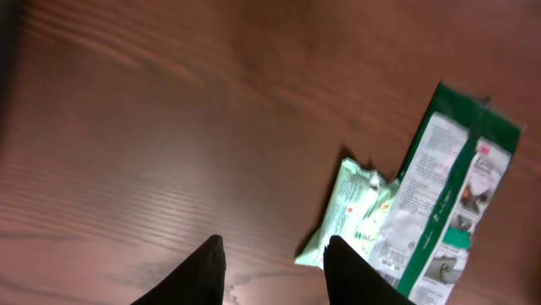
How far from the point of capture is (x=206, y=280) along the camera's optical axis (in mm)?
77

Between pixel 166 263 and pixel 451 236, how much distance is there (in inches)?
13.41

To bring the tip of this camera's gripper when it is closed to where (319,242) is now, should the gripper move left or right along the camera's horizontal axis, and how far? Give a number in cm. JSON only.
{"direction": "right", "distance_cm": 5.2}

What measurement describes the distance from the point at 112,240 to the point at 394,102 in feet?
1.130

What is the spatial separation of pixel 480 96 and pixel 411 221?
0.586 ft

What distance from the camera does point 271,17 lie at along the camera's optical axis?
0.922 feet

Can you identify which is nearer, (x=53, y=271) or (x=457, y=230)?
(x=53, y=271)

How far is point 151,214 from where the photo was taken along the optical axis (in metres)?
0.288

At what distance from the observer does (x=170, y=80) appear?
272mm

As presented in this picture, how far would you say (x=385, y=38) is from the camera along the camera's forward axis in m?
0.306

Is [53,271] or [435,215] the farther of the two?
[435,215]

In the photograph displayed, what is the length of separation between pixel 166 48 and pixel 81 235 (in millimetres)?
209

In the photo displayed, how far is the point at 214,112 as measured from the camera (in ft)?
0.931

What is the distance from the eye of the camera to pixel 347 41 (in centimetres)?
29.8

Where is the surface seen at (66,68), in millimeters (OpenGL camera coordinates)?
(-194, 79, -255)

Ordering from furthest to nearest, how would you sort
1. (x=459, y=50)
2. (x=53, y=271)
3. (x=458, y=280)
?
(x=458, y=280) → (x=459, y=50) → (x=53, y=271)

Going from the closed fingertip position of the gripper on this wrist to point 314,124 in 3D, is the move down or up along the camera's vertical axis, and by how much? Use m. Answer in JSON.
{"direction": "up", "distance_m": 0.065}

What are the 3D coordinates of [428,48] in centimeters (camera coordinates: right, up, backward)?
(18.2, 12.1, -31.7)

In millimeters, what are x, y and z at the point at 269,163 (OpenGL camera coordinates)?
(-4, -11, -302)

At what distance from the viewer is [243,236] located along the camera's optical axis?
1.013 feet

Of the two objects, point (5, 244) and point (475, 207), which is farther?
point (475, 207)

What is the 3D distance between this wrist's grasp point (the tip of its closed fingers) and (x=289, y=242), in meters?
0.236

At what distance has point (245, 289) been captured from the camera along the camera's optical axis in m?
0.318

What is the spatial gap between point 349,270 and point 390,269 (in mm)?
310

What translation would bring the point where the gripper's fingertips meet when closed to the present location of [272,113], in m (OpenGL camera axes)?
(0.001, 0.075, -0.199)

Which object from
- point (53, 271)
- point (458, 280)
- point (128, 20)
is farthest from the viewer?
point (458, 280)

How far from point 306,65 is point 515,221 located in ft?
1.195
